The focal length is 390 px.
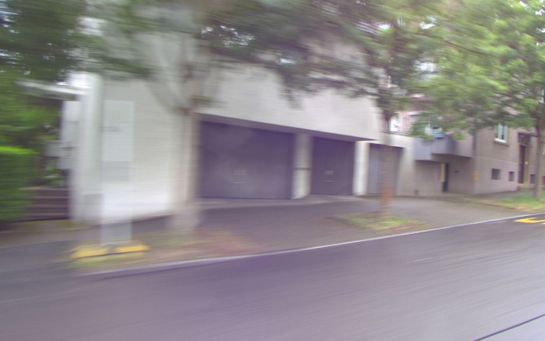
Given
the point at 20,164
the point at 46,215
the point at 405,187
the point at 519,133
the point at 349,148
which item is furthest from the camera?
the point at 519,133

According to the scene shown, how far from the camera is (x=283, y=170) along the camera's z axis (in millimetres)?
14649

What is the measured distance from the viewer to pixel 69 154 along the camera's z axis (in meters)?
13.3

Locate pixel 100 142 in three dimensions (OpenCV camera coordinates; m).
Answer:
(-4.25, -0.66, 10.04)

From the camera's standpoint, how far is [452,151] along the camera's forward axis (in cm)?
1928

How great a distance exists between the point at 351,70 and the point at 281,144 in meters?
6.07

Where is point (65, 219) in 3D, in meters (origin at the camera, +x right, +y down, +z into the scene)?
(-5.21, 1.20, 10.39)

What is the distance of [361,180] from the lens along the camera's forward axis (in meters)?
16.4

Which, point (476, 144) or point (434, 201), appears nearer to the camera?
point (434, 201)

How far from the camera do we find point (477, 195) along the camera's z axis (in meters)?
16.1

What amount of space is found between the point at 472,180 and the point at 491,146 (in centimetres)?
554

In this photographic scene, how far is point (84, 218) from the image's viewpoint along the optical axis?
32.6ft

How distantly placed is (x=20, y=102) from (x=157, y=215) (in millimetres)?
9007

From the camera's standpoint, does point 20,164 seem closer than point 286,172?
Yes

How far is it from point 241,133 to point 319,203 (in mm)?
3577

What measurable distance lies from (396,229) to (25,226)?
857cm

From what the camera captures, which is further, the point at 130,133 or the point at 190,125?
the point at 130,133

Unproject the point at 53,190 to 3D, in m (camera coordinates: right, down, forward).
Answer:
(-6.24, 0.54, 11.71)

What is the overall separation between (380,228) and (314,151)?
6.58 m

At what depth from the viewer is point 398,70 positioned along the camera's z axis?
984cm

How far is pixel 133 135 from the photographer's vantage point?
10431 mm

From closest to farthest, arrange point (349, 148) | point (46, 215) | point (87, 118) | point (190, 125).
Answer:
point (190, 125)
point (87, 118)
point (46, 215)
point (349, 148)

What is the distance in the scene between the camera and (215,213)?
34.3 ft
